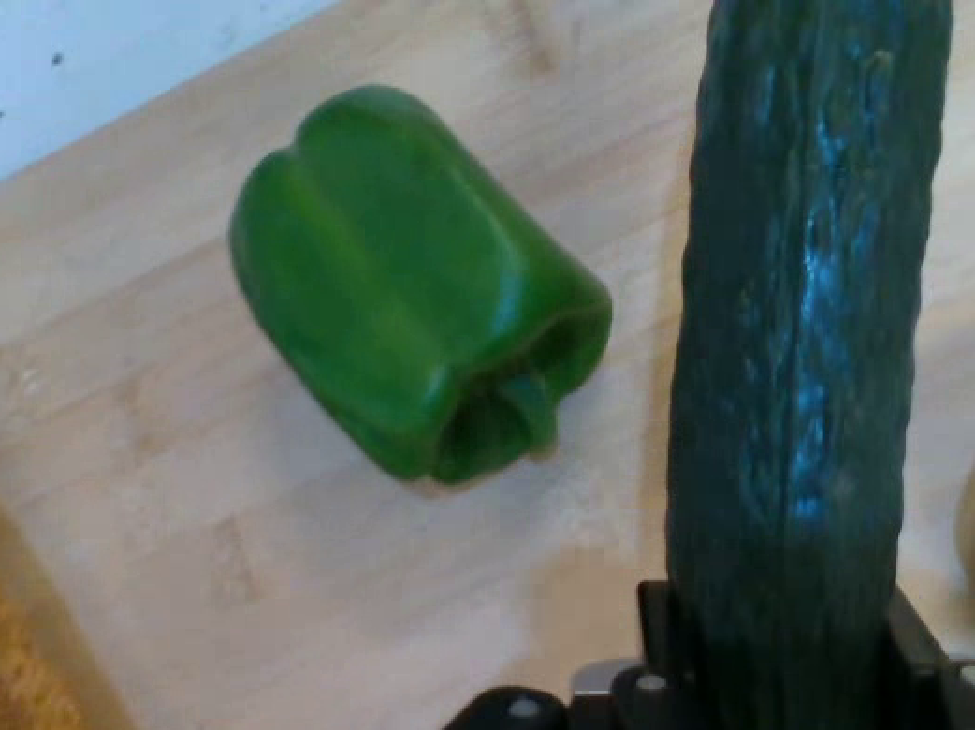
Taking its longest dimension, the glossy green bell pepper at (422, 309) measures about 9 cm.
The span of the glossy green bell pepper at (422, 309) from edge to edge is 6 cm.
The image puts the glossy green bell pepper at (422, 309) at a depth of 24 cm.
